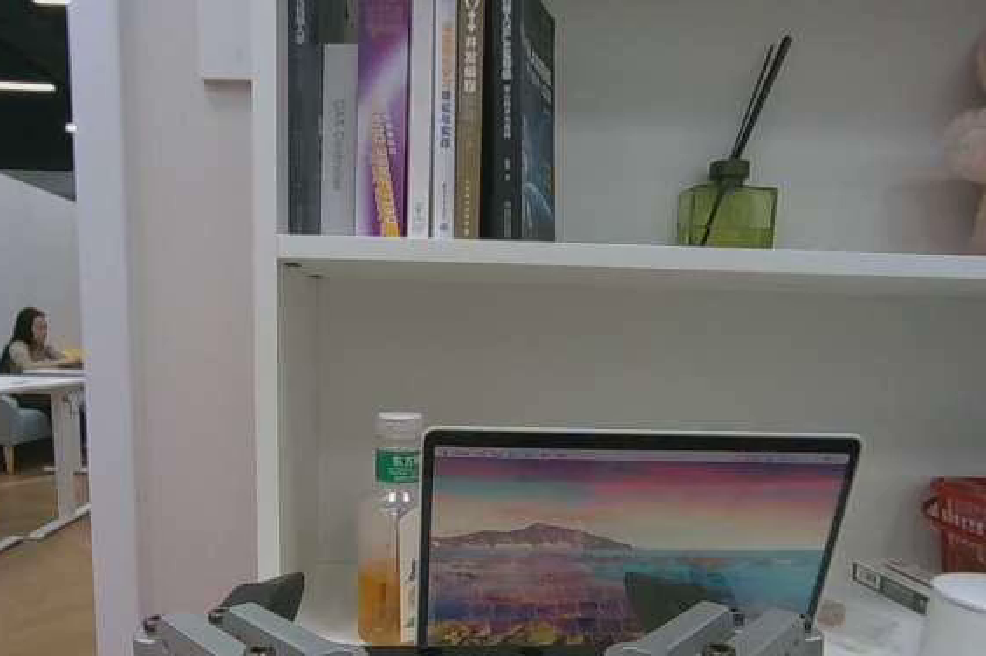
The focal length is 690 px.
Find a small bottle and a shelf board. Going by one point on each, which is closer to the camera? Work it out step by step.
Small bottle: pixel (725, 213), depth ≈ 71.8 cm
Shelf board: pixel (332, 257), depth ≈ 52.2 cm
Depths: 52.2 < 71.8
Answer: shelf board
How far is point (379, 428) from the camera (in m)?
0.569
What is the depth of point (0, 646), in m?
2.143
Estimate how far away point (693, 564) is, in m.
0.484
